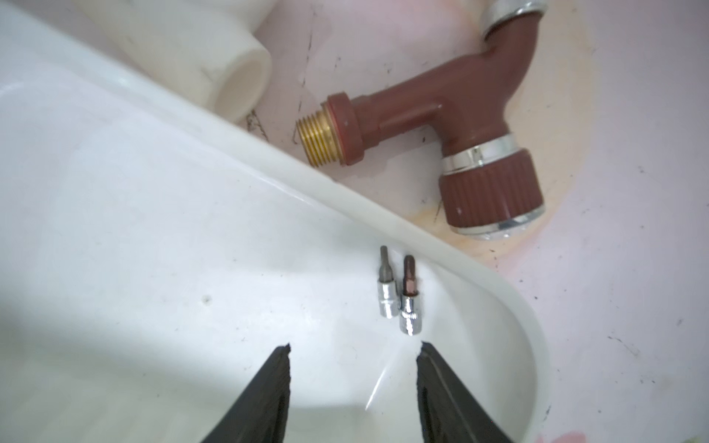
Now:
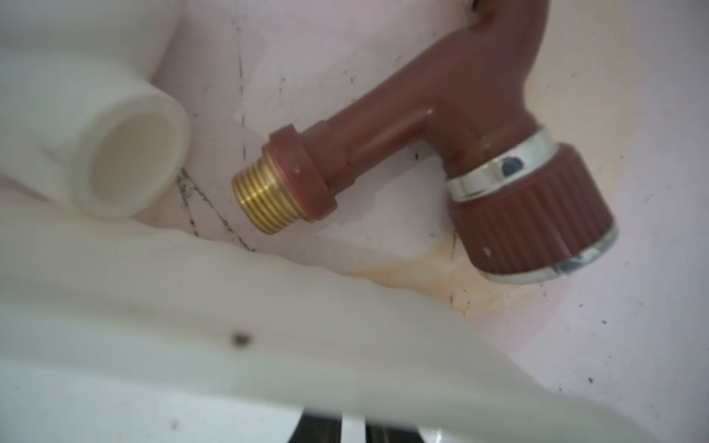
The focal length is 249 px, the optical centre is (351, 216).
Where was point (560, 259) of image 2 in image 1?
[502, 219]
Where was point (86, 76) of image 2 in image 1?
[228, 28]
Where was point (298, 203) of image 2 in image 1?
[340, 147]
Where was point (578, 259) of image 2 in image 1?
[514, 221]
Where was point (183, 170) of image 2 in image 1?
[253, 108]
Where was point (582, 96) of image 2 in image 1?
[551, 123]
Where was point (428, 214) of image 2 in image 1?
[423, 184]
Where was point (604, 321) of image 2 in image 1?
[535, 297]
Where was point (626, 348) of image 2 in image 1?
[548, 321]
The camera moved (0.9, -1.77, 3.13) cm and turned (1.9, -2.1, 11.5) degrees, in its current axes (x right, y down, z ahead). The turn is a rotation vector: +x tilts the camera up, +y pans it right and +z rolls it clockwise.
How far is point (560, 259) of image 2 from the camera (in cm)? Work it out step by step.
Same point in image 1: (502, 219)
Lens distortion: small
Without the rotation = (502, 219) rotated by (-1.9, 2.1, -11.5) degrees = (513, 196)
Parallax in y = 196 - 259 = -63 px
Pixels from centre = 196 - 216 = -20 px
Depth = (focal length * move down - pixels from centre * move ahead) / parallax = (249 * (-1.77) - (-20) * 3.13) / (-63) = (-440.73 - (-62.6)) / (-63) = -378.13 / (-63) = 6.0 cm
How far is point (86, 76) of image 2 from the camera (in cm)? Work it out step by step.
Same point in image 1: (228, 28)
Lens distortion: small, but non-square pixels can throw off triangulation
Depth by eye ≈ 5.2 cm
